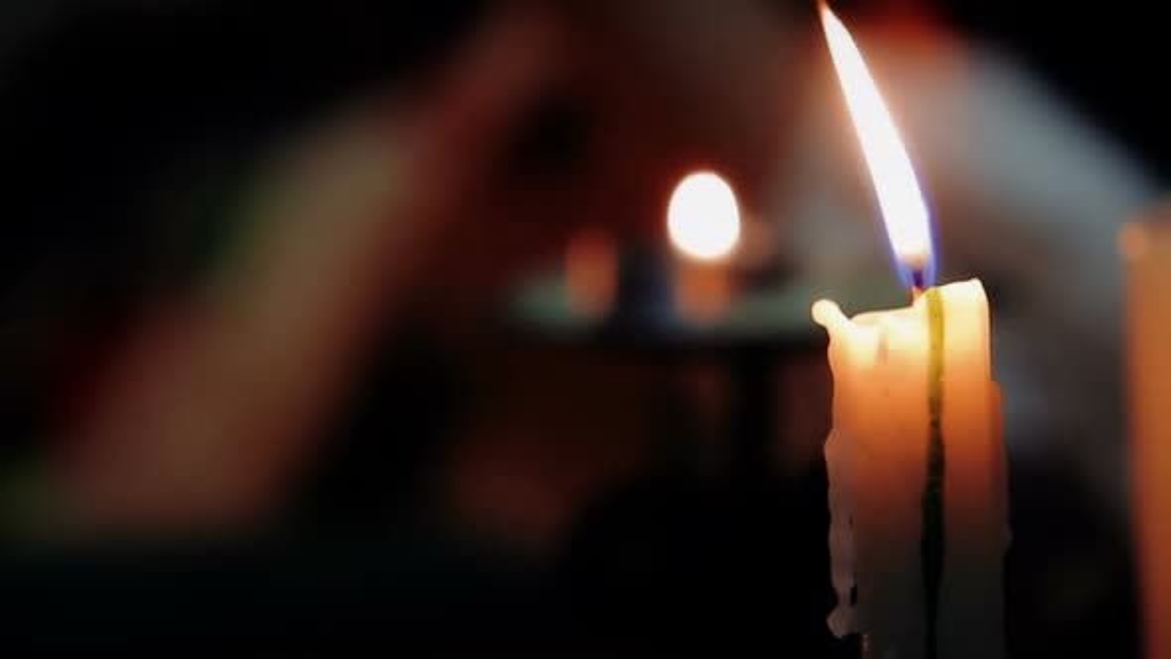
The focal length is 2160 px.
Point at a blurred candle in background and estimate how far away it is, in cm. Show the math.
Pixel: (703, 245)
Endpoints: (701, 320), (705, 171)
Size in the image = sqrt((705 - 701)^2 + (320 - 171)^2) = 149 px
Physical size: about 6.0 cm
Depth = focal length * physical size / size in the image = 2160 * 6.0 / 149 = 87.0 cm
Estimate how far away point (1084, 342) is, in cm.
111.4
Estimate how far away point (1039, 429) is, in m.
1.071
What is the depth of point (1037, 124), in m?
1.129
